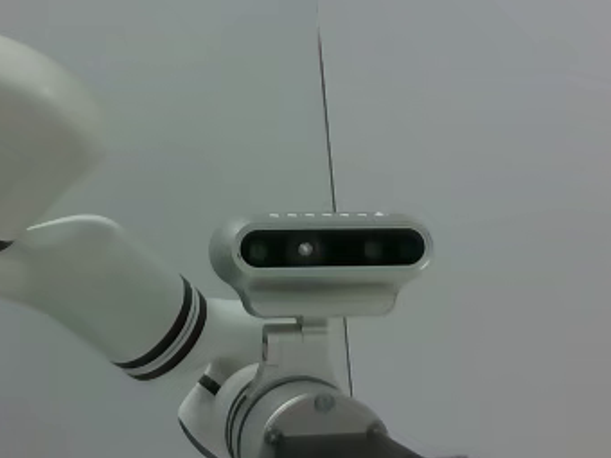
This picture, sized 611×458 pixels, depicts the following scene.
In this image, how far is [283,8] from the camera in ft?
2.454

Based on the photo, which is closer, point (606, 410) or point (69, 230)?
point (69, 230)

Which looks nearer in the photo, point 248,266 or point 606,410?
point 248,266

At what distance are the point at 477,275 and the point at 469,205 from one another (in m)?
0.049

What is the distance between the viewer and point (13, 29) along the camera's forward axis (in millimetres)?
729

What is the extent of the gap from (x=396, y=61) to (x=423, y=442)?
264 millimetres

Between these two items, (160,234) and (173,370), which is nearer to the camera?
(173,370)

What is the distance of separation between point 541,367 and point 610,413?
2.28 inches

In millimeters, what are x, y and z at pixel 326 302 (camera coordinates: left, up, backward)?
(-9, -31, -464)

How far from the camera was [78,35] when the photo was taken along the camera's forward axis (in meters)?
0.733

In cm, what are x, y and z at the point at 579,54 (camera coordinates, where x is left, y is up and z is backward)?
(-18.8, 12.0, -77.2)

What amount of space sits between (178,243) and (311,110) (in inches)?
5.09

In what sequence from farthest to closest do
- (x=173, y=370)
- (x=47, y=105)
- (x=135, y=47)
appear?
(x=135, y=47)
(x=173, y=370)
(x=47, y=105)

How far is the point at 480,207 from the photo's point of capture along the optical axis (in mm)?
764

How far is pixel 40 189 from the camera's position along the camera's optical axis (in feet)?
1.473

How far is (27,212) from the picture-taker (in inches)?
17.98

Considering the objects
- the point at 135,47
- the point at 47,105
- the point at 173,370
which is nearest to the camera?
the point at 47,105

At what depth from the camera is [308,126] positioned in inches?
29.55

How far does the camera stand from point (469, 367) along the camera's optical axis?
2.506 ft

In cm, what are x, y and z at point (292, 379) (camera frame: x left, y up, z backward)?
(0.6, -6.6, -47.2)

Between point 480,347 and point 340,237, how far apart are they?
1.123 feet

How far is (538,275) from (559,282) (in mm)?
16

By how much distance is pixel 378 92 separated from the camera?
75.6 cm
